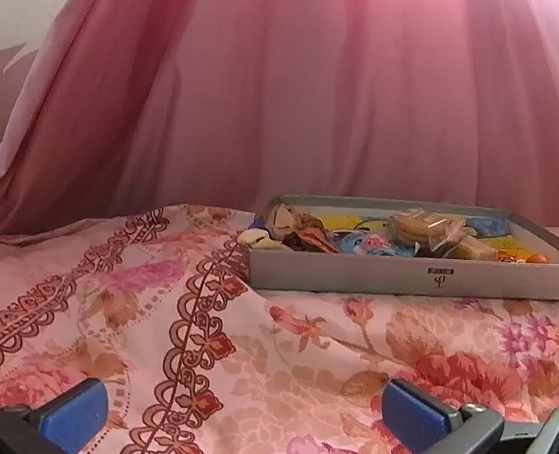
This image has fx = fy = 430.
the pink curtain @ (x=329, y=69) / the bed @ (x=103, y=329) distance: 22.2 inches.
the spot at pixel (x=422, y=67) / the flat grey box @ (x=422, y=279) distance: 17.4 inches.
the spot at pixel (x=169, y=34) / the spot at pixel (x=384, y=371) distance: 21.9 inches.
